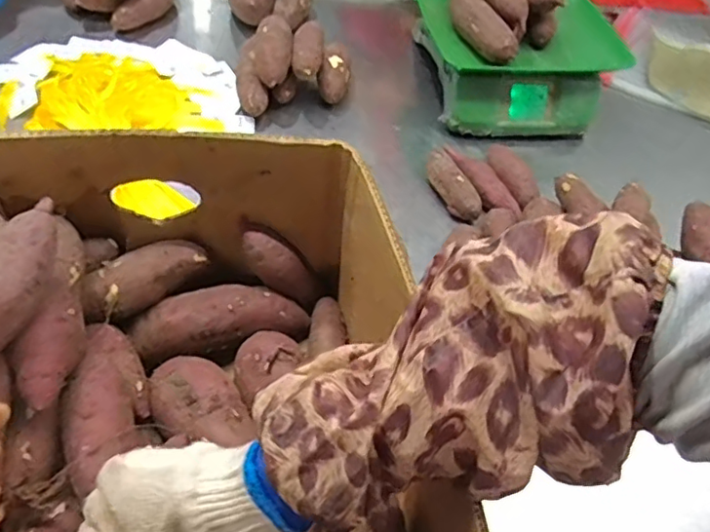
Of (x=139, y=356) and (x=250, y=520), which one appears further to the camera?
(x=139, y=356)

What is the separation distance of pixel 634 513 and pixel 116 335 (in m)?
0.490

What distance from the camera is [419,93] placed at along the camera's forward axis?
95.2cm

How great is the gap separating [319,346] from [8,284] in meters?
0.263

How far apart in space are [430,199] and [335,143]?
0.322 m

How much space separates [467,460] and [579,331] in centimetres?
9.5

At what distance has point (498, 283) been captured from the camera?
10.51 inches

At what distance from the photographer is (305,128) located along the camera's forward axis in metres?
0.835

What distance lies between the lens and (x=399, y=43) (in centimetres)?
110.7

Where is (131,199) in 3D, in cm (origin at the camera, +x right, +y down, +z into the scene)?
(-25.5, -7.6, 68.8)

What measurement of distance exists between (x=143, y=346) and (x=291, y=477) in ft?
0.963

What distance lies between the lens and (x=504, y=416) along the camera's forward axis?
0.895 ft

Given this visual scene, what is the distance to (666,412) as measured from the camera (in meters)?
0.246

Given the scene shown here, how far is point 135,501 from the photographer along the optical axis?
0.349 metres

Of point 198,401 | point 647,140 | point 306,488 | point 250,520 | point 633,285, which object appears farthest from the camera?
point 647,140

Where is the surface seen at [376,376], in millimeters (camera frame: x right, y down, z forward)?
(11, 56, 297)

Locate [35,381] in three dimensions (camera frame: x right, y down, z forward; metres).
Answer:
(-0.222, 0.081, 0.420)

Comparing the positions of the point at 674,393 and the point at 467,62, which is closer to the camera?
the point at 674,393

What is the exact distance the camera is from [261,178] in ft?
1.736

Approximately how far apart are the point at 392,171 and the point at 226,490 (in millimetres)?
529

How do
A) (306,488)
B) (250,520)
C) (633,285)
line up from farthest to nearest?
(250,520), (306,488), (633,285)

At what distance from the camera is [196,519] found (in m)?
0.337
